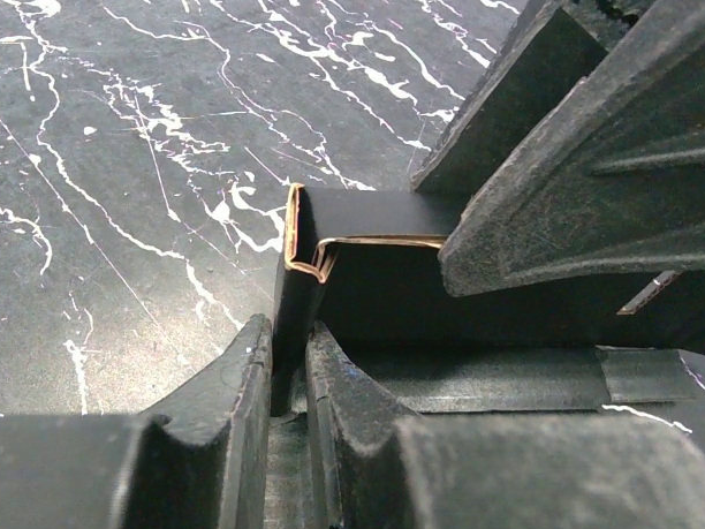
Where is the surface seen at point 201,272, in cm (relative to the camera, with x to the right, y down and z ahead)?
(-5.8, 0.3, 18.7)

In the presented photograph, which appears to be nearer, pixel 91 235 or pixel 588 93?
pixel 588 93

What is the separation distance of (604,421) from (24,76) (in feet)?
0.890

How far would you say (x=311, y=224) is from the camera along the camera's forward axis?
109 millimetres

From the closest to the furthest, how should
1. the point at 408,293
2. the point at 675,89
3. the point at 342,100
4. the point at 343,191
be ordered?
the point at 675,89, the point at 343,191, the point at 408,293, the point at 342,100

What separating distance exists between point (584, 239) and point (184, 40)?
0.234 metres

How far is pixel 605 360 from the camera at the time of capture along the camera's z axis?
202mm

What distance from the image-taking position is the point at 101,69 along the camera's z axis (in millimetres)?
234

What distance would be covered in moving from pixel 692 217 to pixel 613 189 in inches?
0.77

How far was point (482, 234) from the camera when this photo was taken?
10.4 cm

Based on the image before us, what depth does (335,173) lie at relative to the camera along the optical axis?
23.1cm

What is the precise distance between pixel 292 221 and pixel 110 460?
0.275 ft

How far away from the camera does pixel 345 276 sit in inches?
4.82

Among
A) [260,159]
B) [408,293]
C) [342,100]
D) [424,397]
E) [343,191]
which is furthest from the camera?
[342,100]

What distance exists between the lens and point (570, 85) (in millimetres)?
120

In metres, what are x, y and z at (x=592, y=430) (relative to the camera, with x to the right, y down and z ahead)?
(0.016, 0.011, 0.035)

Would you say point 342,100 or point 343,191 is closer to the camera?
point 343,191

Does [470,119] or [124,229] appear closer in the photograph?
[470,119]

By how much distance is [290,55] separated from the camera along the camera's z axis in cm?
27.1

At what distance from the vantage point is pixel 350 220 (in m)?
0.112

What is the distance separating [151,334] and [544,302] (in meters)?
0.131

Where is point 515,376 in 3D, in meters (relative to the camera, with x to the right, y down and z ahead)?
(0.059, 0.041, 0.188)

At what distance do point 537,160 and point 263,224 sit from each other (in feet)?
0.431
